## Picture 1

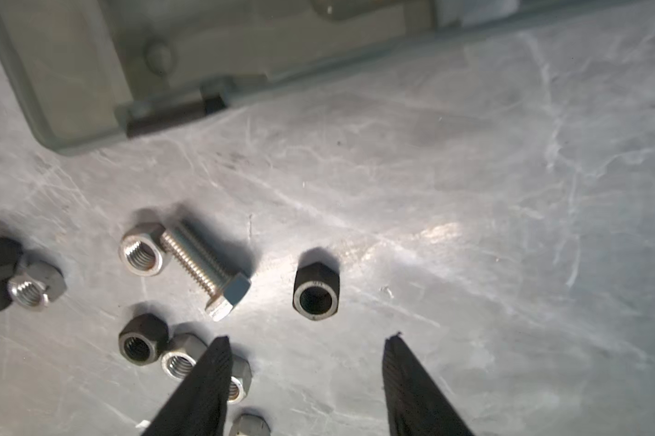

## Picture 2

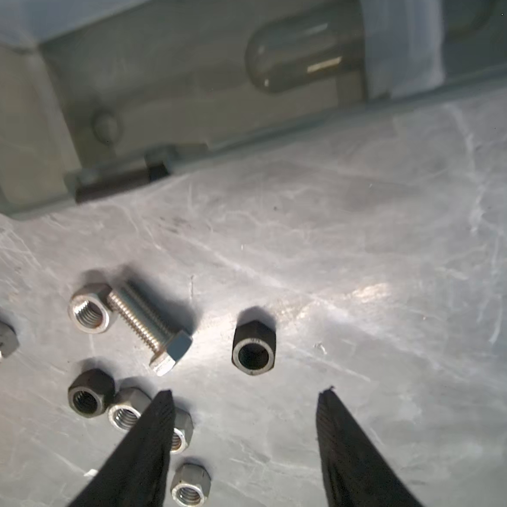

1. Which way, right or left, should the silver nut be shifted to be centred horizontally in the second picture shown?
right
